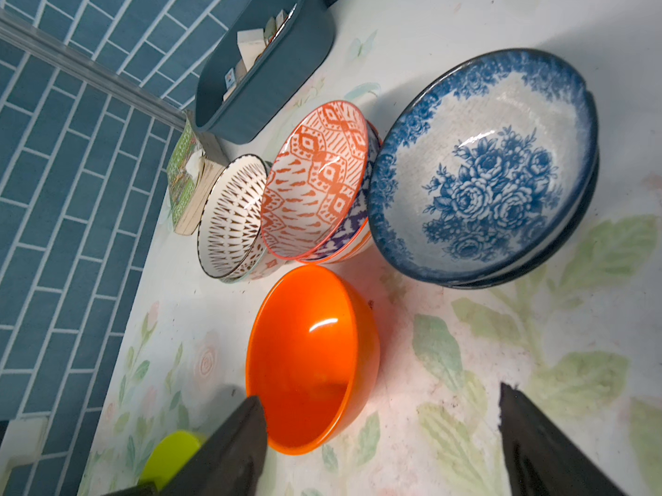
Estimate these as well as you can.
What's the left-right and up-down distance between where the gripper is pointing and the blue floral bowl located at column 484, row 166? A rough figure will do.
Right by 68 millimeters, then up by 30 millimeters.
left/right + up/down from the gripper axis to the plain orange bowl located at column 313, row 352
Left by 53 millimeters, then down by 117 millimeters.
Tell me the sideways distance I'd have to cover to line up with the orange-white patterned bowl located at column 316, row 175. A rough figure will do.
Left by 56 millimeters.
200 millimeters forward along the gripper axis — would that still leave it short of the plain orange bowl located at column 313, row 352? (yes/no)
No.
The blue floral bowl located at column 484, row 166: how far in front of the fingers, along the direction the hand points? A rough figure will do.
~135 millimeters.
